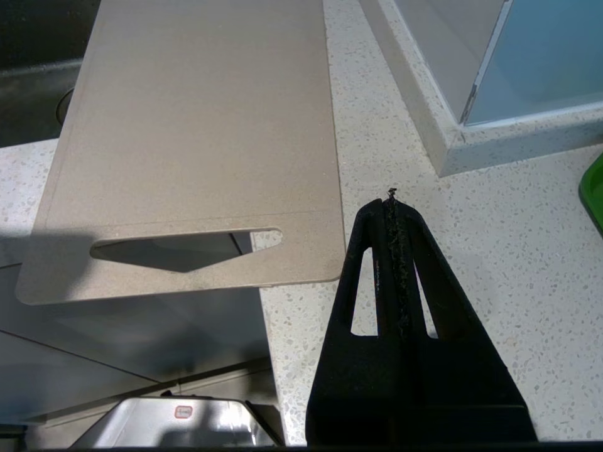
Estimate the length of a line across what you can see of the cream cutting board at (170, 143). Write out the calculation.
Actual size ~ 25.6 cm
Opposite edges: (54, 153), (334, 131)
Size in pixels = sqrt((334 - 54)**2 + (153 - 131)**2) = 281 px
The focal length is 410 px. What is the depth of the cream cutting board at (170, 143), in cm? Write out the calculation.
Distance from the camera = focal length * actual size / size in pixels = 410 * 25.6 / 281 = 37.4 cm
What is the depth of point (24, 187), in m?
0.356
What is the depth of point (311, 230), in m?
0.335
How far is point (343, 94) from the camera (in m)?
0.410
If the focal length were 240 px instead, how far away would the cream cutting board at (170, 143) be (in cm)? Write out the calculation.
Distance from the camera = focal length * actual size / size in pixels = 240 * 25.6 / 281 = 21.9 cm
